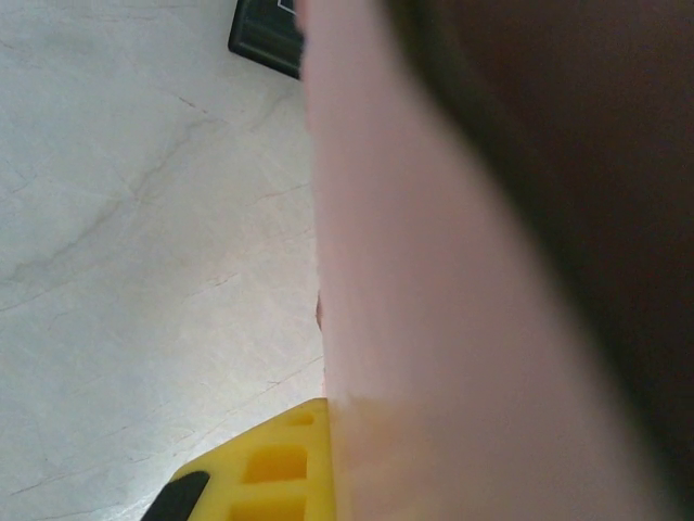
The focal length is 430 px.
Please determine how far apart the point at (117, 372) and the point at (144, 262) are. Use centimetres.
6.7 centimetres.
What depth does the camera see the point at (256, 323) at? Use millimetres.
287 millimetres.
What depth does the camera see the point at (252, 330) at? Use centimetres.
28.6 centimetres.
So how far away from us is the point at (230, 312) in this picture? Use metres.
0.279 metres.
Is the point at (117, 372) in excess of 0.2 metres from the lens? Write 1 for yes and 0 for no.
1
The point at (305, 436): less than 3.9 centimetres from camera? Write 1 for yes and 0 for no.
0
